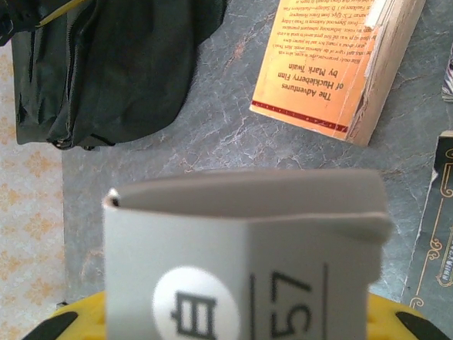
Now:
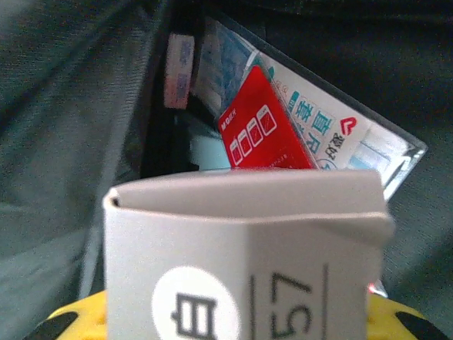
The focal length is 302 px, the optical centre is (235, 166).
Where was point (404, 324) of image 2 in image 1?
on the gripper
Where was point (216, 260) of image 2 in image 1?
moved
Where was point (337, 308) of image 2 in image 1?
on the gripper
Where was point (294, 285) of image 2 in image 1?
on the gripper
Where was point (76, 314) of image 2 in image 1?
on the gripper
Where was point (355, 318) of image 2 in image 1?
on the gripper
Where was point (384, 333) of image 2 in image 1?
on the gripper
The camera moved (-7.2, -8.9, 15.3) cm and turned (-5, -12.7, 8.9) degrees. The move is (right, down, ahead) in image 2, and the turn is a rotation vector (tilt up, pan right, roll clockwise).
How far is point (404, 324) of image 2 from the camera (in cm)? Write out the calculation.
In image 1: it moves with the camera, so can't triangulate
Depth ≈ 6.0 cm
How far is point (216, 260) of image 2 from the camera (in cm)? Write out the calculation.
In image 1: it moved, so can't triangulate
Depth ≈ 4.6 cm
